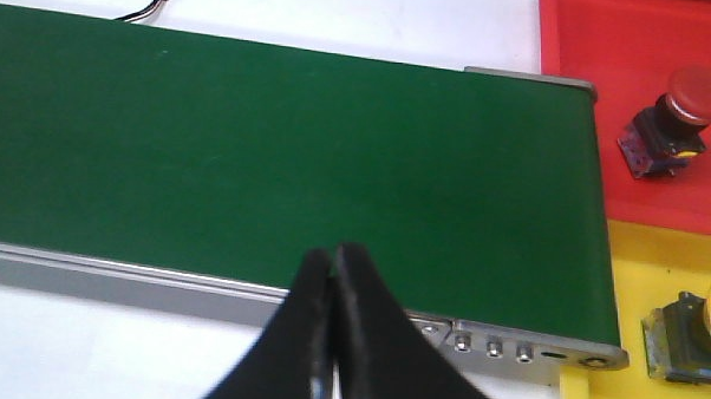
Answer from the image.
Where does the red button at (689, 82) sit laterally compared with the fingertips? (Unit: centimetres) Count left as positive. -20.3
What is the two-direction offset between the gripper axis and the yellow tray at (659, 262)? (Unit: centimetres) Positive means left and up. [-19.4, -12.6]
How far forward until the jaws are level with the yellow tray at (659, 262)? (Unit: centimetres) 20.7
